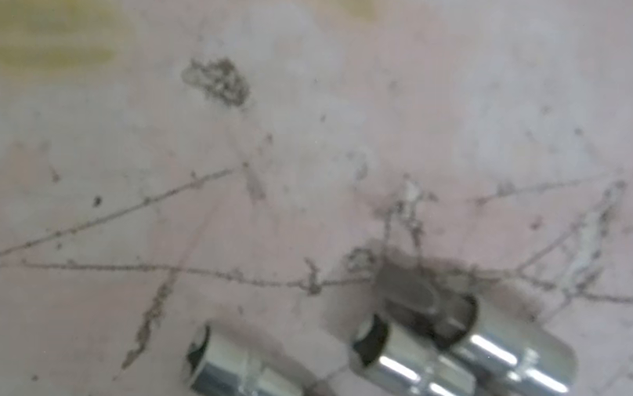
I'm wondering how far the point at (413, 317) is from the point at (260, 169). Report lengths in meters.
0.034 m
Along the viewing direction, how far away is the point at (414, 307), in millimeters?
Estimated at 87 mm.
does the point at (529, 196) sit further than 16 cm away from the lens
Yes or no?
No.
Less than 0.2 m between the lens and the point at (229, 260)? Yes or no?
Yes.
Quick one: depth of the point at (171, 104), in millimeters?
Roughly 79 mm from the viewpoint.
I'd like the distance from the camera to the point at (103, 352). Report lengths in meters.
It's 0.084 m away.
